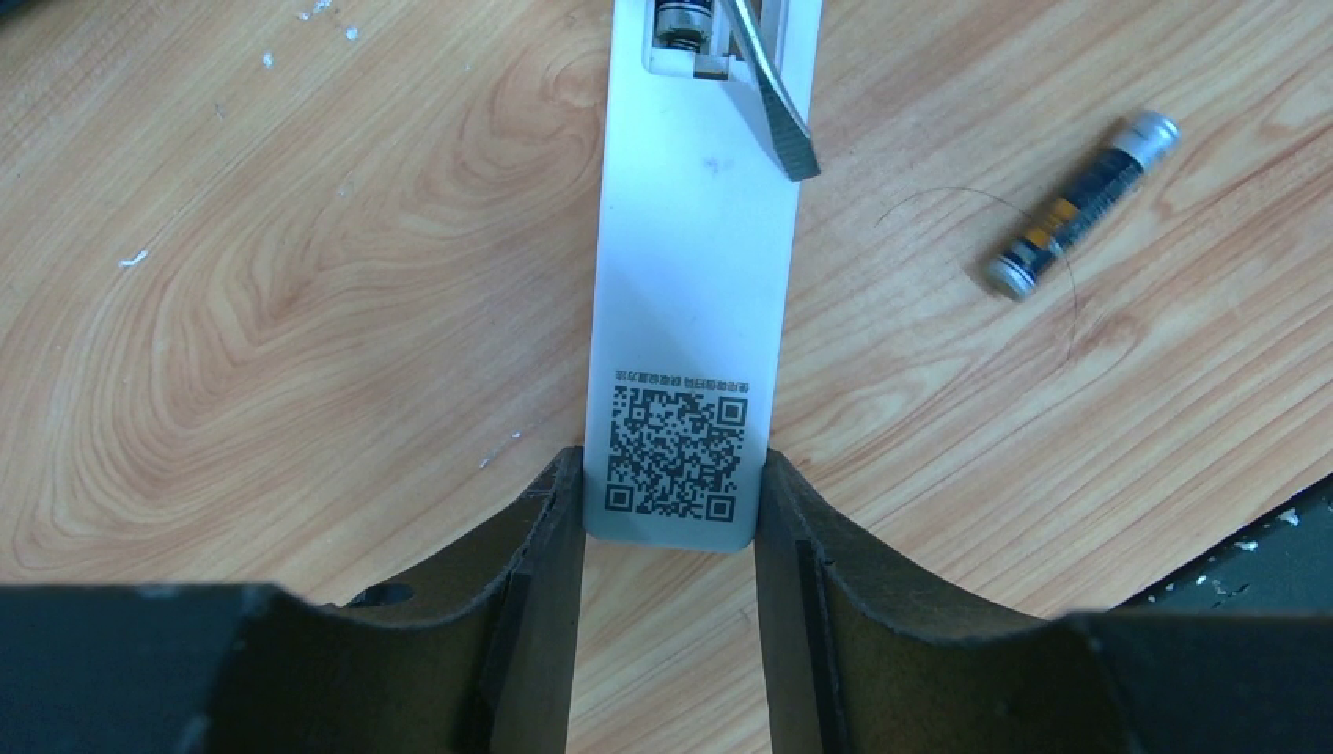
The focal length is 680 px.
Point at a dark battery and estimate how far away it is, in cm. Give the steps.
Location: (1140, 145)
Edge pixels: (998, 289), (1168, 119)
Size in pixels = sqrt((1168 - 998)^2 + (289 - 119)^2) = 240 px
Real size: about 4.6 cm
Distance = focal length * real size / size in pixels = 680 * 4.6 / 240 = 13.0 cm
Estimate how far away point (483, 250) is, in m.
0.143
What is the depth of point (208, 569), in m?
0.159
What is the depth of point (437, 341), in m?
0.147
